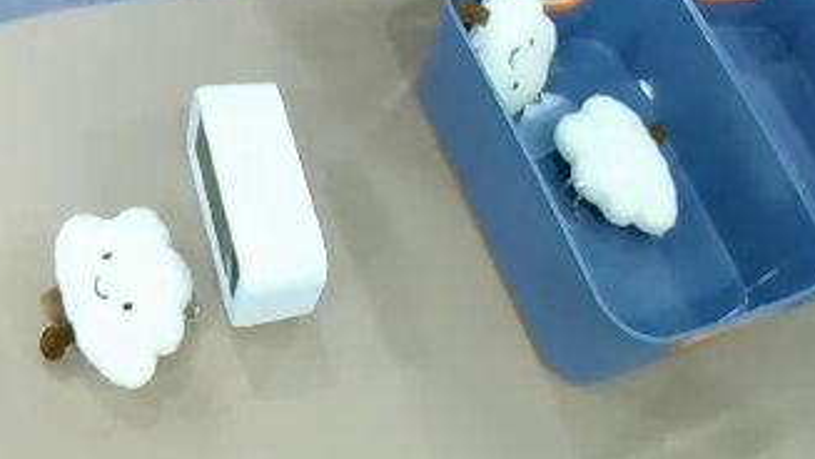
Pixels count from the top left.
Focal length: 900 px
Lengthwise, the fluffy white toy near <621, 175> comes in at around 3.9 inches.
